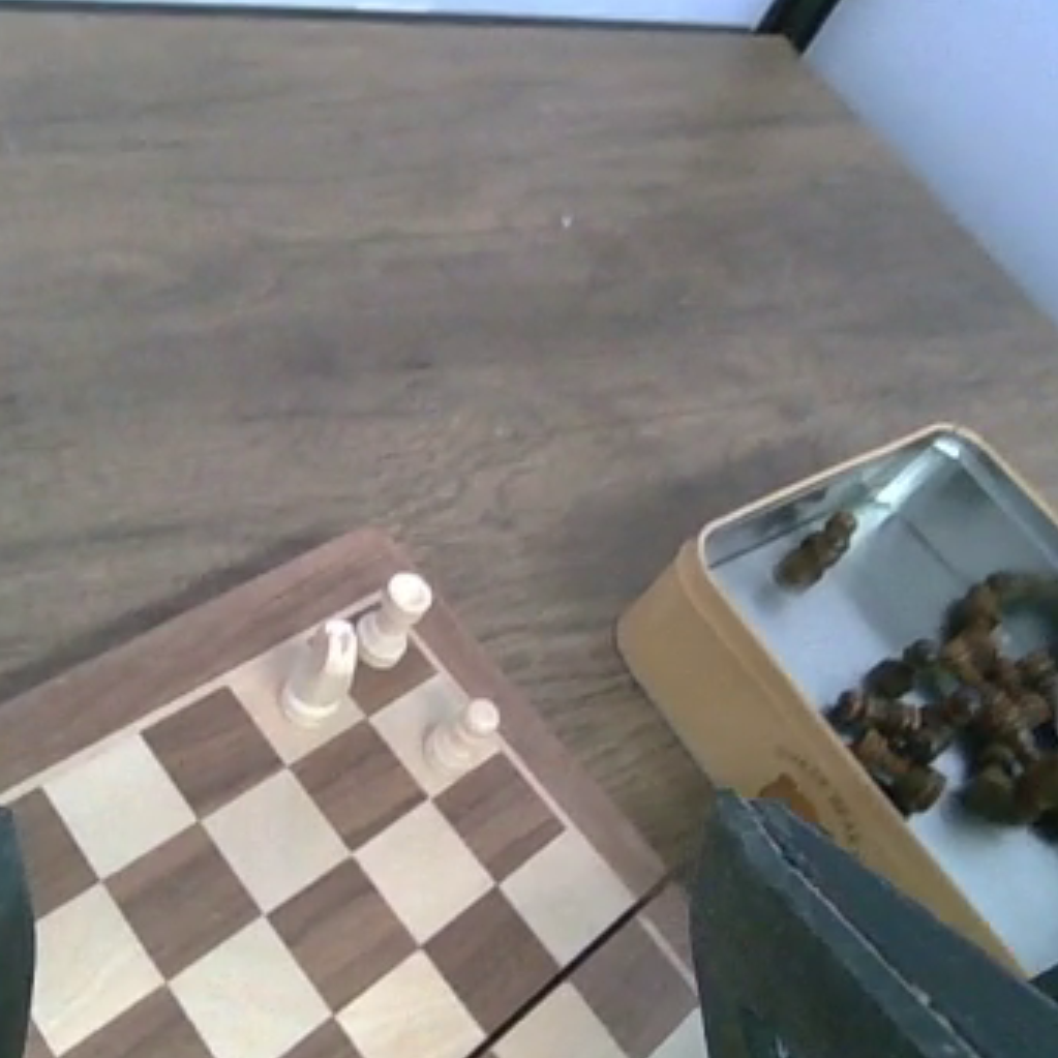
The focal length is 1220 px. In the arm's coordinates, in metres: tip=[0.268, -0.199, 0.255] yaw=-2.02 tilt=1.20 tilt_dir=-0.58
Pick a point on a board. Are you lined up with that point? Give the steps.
Board: at (293, 923)
Going straight down, the gripper lands: below the image
Gap right in the image ≈ 0.053 m
Gap up in the image ≈ 0.081 m
Image right, in the arm's axes = (cos(yaw), sin(yaw)) = (cos(-2.02), sin(-2.02)) = (-0.434, -0.901)
Image up, in the arm's axes = (-sin(yaw), cos(yaw)) = (0.901, -0.434)
Move = gap right × image right + gap up × image up = 0.053 × (-0.434, -0.901) + 0.081 × (0.901, -0.434) = (0.050, -0.083) m
Target = tip + move = (0.268, -0.199) + (0.050, -0.083) = (0.318, -0.282) m
Length of the move = √(0.050² + (-0.083)²) = 0.097 m
Lined up (within 0.02 m)? 0.097 ≥ 0.02, so no
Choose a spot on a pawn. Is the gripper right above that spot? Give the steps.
Pawn: at (463, 736)
Going straight down, the gripper lands: below the image
Gap right in the image ≈ 0.096 m
Gap up in the image ≈ 0.132 m
Image right, in the arm's axes = (cos(yaw), sin(yaw)) = (cos(-2.02), sin(-2.02)) = (-0.434, -0.901)
Image up, in the arm's axes = (-sin(yaw), cos(yaw)) = (0.901, -0.434)
Move = gap right × image right + gap up × image up = 0.096 × (-0.434, -0.901) + 0.132 × (0.901, -0.434) = (0.077, -0.144) m
Target = tip + move = (0.268, -0.199) + (0.077, -0.144) = (0.345, -0.343) m
Length of the move = √(0.077² + (-0.144)²) = 0.163 m
Lined up (within 0.02 m)? 0.163 ≥ 0.02, so no
